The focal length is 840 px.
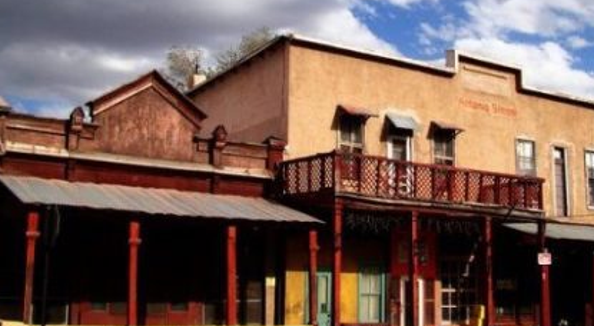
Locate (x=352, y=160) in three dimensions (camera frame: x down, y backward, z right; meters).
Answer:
(-0.05, -19.27, 1.28)

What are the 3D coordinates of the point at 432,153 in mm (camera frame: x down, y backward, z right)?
(-259, -23240, 3784)

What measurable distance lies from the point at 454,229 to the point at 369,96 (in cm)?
430

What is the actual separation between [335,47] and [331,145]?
255 centimetres

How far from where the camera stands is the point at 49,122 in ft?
58.0

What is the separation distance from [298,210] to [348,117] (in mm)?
3651

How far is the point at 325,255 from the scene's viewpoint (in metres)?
21.0

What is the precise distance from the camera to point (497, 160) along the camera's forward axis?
24700mm

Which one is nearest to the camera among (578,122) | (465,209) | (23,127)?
(23,127)

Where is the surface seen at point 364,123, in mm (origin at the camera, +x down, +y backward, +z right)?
(-1038, -22077, 1775)

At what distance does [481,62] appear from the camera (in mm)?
24806

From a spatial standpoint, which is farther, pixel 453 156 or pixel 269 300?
pixel 453 156

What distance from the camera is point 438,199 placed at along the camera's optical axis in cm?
2029

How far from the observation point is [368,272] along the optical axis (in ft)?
71.6

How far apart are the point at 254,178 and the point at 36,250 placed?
207 inches

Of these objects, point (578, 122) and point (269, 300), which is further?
point (578, 122)

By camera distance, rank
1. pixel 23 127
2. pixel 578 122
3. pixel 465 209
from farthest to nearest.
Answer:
1. pixel 578 122
2. pixel 465 209
3. pixel 23 127

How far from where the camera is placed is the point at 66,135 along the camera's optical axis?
17.9 m

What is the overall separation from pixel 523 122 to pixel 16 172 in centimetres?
1527

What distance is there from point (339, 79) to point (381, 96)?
1.42 metres

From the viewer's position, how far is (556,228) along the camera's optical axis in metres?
25.1

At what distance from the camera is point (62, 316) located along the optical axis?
17.3 meters

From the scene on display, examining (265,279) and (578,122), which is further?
(578,122)
